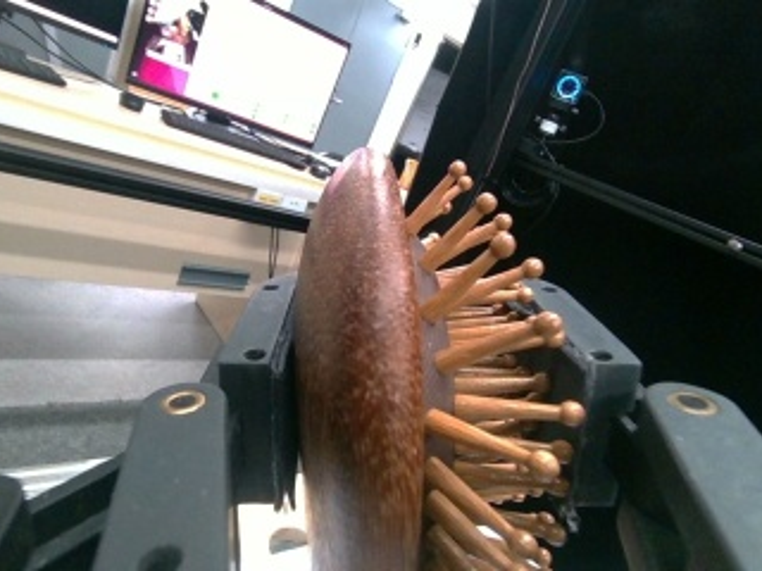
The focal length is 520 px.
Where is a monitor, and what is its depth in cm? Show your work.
Location: (227, 58)
Opposite edges: (136, 28), (334, 89)
Size in pixels = sqrt((334 - 136)**2 + (89 - 28)**2) = 207 px
Real size ~ 61.7 cm
Distance = focal length * real size / size in pixels = 520 * 61.7 / 207 = 155.0 cm
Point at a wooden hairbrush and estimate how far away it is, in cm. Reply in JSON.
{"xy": [420, 396], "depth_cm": 7.3}
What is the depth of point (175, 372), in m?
1.658
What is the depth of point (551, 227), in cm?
141.1
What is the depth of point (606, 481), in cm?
8.4
